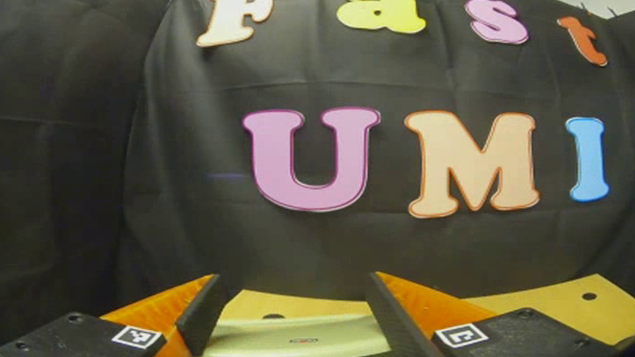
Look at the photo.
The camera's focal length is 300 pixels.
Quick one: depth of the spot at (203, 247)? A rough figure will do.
~72 centimeters

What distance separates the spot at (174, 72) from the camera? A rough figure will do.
~69 centimeters

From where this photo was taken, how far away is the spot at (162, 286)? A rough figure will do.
~70 centimeters

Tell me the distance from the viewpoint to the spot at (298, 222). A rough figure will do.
~68 centimeters

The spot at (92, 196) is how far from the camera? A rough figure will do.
~53 centimeters

